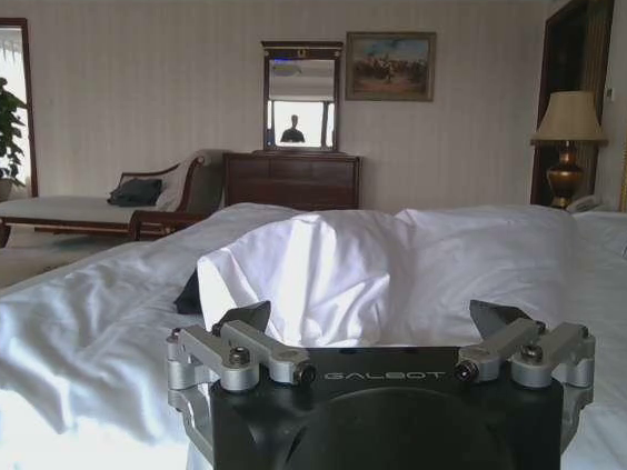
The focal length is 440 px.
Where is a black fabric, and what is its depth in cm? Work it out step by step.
Location: (137, 192)
Opposite edges: (111, 192), (159, 192)
Apparent size = 159 - 111 = 48 px
Real size ~ 41.3 cm
Depth = focal length * real size / apparent size = 440 * 41.3 / 48 = 378.6 cm
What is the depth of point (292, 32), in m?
4.033
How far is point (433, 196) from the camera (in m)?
4.121
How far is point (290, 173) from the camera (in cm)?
370.9
